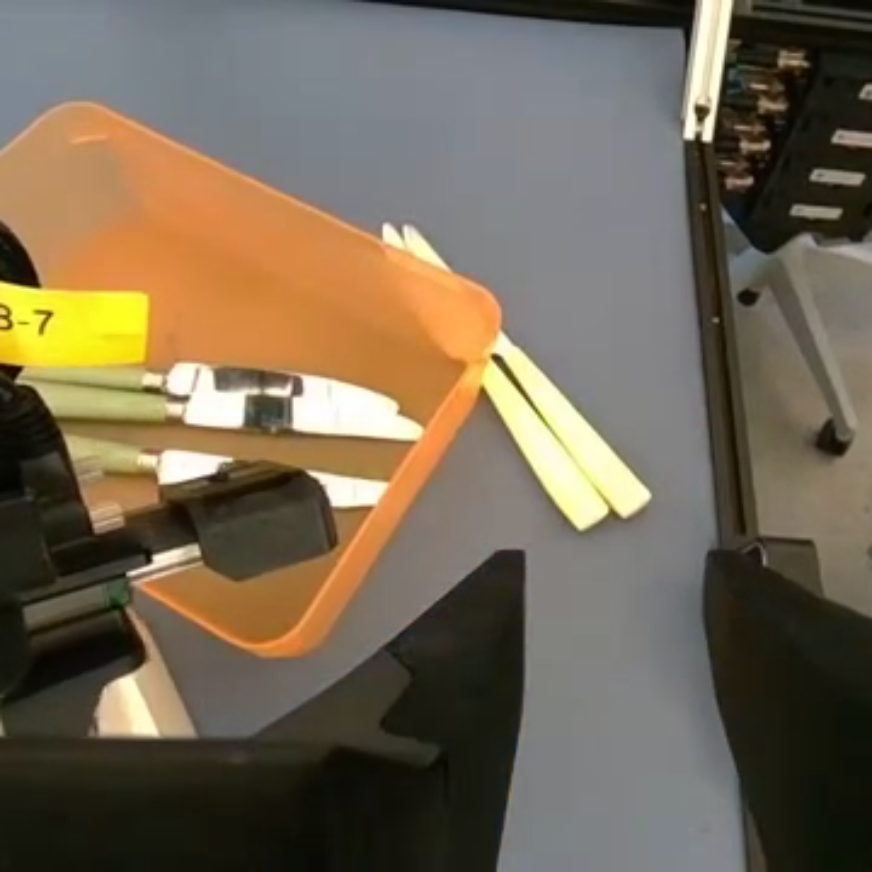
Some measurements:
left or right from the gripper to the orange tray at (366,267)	left
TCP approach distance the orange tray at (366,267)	29.2 centimetres
